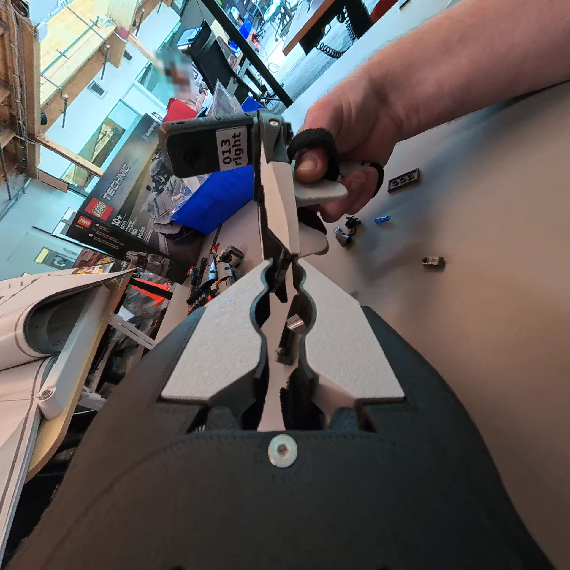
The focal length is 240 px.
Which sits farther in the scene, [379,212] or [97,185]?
[97,185]

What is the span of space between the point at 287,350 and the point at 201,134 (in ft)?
0.753

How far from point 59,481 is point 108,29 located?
304.50 inches

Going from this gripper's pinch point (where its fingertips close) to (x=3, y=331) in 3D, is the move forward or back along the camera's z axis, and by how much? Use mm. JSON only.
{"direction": "forward", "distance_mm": 97}

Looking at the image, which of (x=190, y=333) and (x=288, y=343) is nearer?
(x=190, y=333)

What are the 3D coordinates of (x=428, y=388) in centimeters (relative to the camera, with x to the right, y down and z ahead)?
(3.9, 2.8, 6.5)

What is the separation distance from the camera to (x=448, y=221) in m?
0.211

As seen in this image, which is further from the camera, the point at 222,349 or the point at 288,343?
the point at 288,343

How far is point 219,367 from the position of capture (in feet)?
0.233

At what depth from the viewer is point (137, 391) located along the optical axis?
64 millimetres

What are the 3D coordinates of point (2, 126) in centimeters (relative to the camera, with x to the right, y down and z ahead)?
(-564.8, -317.0, 478.7)

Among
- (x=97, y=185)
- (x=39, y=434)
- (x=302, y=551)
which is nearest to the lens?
(x=302, y=551)

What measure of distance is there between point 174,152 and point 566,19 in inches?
11.60

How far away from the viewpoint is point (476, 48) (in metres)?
0.177

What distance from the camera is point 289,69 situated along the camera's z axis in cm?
343.0

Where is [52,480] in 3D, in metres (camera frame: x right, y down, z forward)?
(-1.372, 1.155, 1.413)

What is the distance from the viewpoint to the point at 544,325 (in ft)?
0.470

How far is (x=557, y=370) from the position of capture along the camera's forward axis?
13.3 centimetres

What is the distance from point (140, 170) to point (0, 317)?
47.4cm

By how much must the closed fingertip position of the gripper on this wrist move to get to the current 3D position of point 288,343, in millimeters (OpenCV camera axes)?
(3, 83, 125)

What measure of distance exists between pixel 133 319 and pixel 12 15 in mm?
4500

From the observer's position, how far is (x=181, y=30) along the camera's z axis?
4909mm

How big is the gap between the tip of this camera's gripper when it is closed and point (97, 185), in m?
0.585

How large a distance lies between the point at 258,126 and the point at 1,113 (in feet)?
25.707

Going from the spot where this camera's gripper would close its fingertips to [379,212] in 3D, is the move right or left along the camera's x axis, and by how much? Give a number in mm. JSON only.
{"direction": "right", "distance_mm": 107}

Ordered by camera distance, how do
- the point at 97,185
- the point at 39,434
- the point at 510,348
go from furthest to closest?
the point at 97,185 > the point at 39,434 > the point at 510,348

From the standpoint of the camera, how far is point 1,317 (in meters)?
0.261
